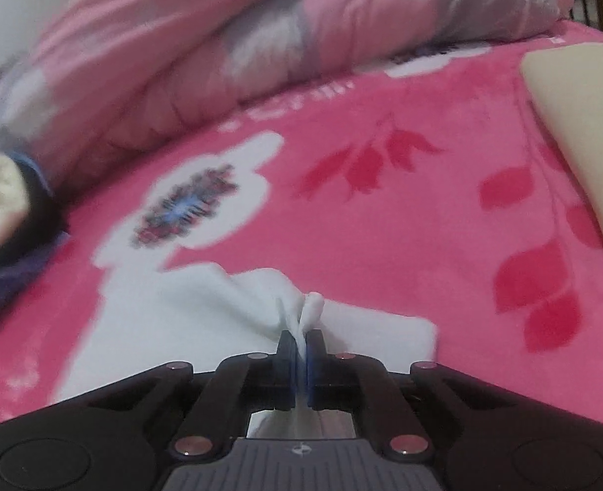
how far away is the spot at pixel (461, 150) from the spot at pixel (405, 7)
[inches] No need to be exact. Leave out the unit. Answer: 12
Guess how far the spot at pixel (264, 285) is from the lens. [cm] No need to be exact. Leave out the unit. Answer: 17
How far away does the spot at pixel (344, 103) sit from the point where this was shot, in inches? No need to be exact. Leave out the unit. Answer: 17
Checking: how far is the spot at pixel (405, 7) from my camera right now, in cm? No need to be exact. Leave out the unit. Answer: 43
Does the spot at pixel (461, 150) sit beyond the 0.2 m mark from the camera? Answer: yes
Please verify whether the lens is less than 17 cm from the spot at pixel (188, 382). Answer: yes
